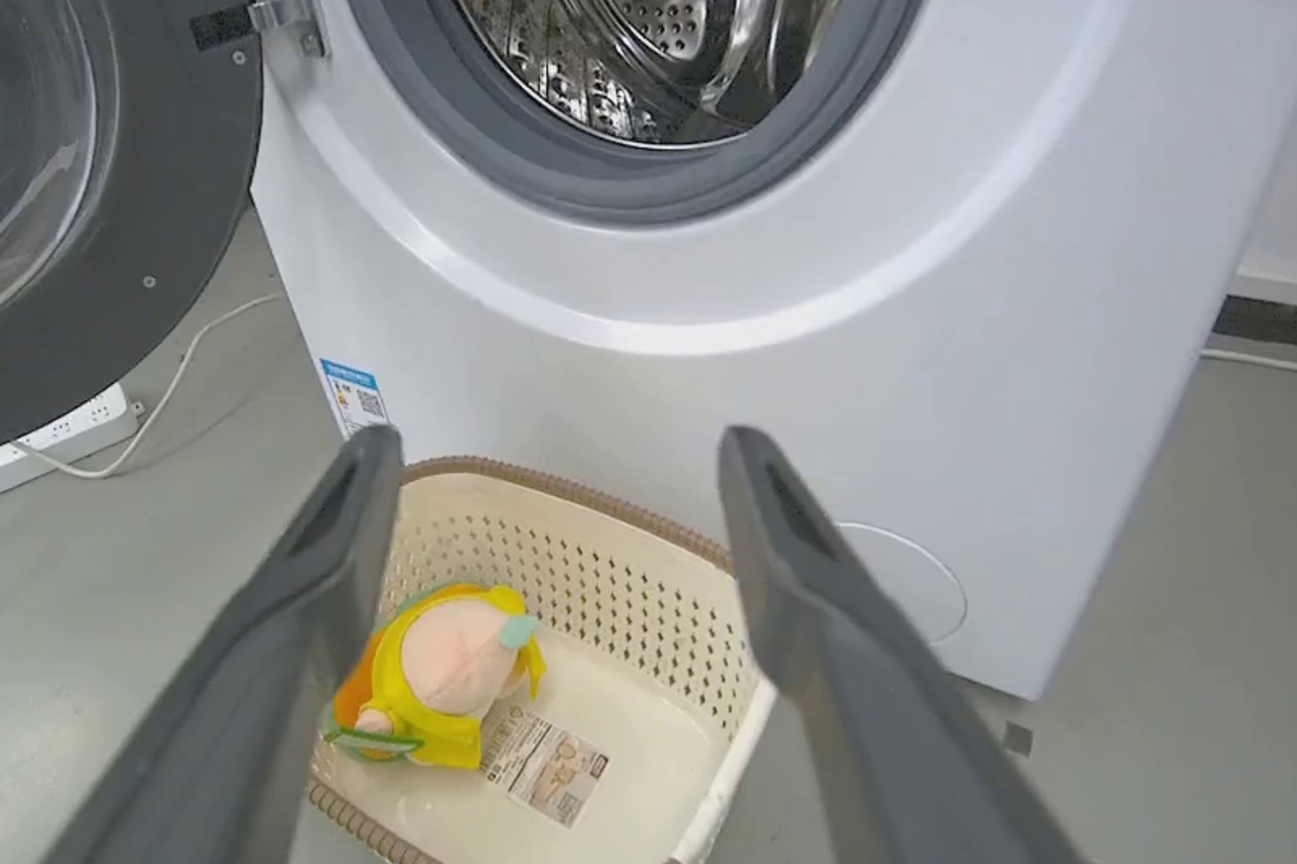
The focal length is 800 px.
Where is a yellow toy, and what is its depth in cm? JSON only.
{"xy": [451, 657], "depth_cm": 46.0}
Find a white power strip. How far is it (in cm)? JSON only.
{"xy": [91, 433], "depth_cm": 90.3}
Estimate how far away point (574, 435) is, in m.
0.582
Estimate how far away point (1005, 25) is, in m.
0.314
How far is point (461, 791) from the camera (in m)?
0.524
